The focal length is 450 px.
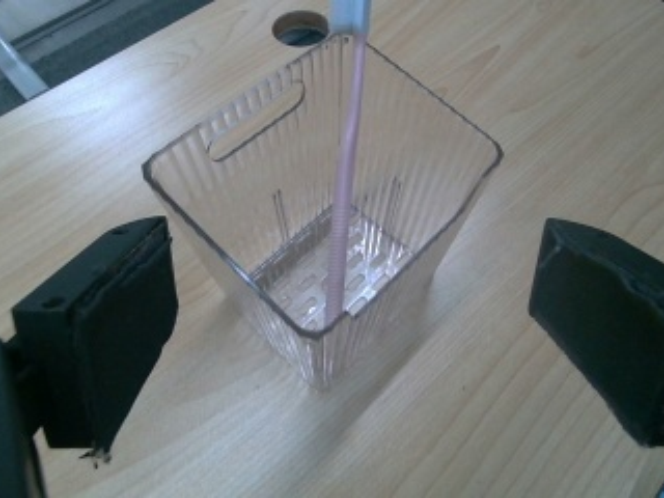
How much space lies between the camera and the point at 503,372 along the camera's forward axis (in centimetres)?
24.0

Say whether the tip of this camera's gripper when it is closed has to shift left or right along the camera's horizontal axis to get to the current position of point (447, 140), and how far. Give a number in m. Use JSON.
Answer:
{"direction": "right", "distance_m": 0.046}

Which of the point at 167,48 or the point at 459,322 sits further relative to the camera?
the point at 167,48

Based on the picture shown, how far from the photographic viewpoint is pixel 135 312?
7.7 centimetres

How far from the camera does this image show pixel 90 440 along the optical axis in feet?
0.219

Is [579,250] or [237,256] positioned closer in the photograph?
[579,250]

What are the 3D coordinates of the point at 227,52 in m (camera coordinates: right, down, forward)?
(-0.086, -0.160, 0.366)

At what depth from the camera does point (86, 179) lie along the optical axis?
0.994ft

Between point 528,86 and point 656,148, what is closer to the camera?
point 656,148

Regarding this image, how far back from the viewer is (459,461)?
0.717 ft

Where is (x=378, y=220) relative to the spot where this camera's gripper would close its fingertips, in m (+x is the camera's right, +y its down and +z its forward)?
(0.025, -0.013, 0.172)

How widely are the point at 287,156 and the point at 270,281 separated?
78mm

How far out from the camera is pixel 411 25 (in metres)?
0.382

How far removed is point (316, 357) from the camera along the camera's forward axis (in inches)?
6.48

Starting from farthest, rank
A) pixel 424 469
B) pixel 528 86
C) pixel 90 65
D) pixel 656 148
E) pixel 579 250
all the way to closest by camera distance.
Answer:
pixel 90 65 → pixel 528 86 → pixel 656 148 → pixel 424 469 → pixel 579 250

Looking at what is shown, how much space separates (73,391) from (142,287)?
21 millimetres

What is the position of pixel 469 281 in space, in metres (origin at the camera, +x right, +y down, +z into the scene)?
(0.081, 0.019, 0.265)

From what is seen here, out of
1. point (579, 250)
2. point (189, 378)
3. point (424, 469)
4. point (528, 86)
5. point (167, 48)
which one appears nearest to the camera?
point (579, 250)

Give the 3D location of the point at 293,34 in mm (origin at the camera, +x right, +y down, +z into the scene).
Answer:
(-34, -190, 396)

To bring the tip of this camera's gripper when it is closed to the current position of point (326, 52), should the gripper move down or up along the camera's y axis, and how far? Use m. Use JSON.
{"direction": "up", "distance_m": 0.081}

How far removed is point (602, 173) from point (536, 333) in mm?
132

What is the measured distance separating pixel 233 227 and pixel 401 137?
0.093 m

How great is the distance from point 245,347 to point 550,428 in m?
0.162

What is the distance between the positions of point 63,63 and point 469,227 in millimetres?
1412

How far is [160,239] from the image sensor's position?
87mm

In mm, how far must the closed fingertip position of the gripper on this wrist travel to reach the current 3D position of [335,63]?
124

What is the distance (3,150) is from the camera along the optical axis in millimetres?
315
